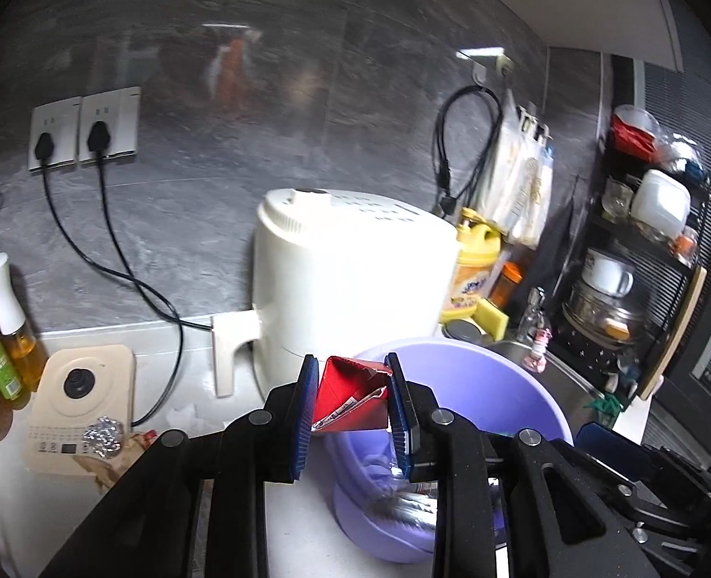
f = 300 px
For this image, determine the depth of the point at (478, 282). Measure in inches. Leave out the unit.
23

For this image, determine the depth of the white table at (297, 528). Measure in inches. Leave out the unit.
9

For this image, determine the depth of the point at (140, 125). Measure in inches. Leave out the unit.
10

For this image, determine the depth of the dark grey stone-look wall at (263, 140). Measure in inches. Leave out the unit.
14

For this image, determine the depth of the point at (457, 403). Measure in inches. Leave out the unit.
11

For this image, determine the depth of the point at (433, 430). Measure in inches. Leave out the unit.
3

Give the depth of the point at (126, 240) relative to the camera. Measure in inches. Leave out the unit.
12

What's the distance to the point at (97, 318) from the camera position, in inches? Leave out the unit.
13

